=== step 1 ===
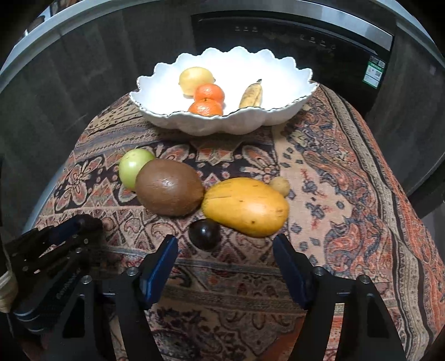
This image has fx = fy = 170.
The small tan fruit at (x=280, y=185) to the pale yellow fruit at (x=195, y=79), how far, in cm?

22.0

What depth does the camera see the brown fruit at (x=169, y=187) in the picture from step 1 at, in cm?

13.2

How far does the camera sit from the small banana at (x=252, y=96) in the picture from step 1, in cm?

21.5

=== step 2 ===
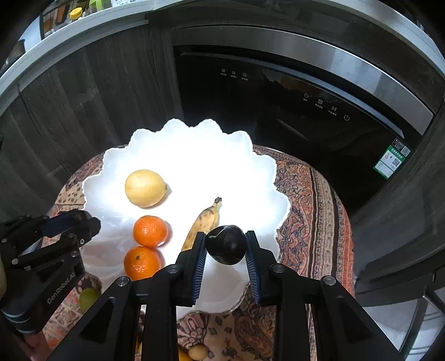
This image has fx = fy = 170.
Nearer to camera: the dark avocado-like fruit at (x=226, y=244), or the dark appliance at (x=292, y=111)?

dark avocado-like fruit

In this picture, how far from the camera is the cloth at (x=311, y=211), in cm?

24.4

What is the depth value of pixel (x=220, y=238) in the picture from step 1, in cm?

14.9

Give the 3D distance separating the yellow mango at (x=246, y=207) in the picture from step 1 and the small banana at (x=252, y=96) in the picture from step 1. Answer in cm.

17.1

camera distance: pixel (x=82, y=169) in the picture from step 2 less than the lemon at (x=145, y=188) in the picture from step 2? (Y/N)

N

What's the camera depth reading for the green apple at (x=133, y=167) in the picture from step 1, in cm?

15.6

